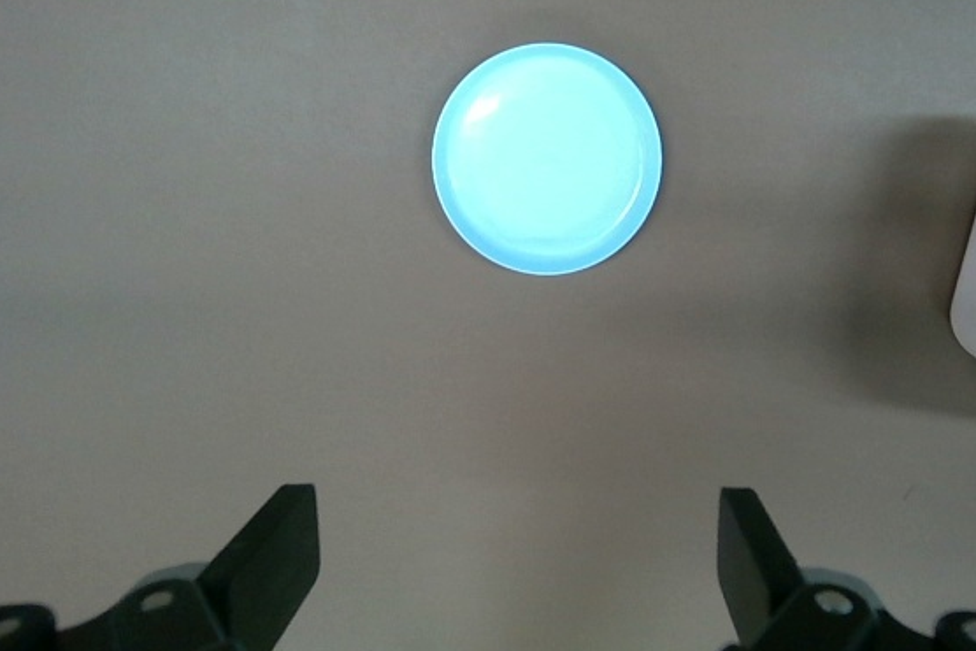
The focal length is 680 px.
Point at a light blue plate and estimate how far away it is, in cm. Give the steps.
Location: (548, 160)
Endpoints: (546, 44), (546, 274)
Apparent size = 274 - 44 = 230 px
Physical size: about 18.5 cm
Distance from the camera = focal length * physical size / apparent size = 680 * 18.5 / 230 = 54.7 cm
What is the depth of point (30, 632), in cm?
9.7
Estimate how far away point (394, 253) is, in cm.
58.4
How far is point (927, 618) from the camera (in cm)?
65.2
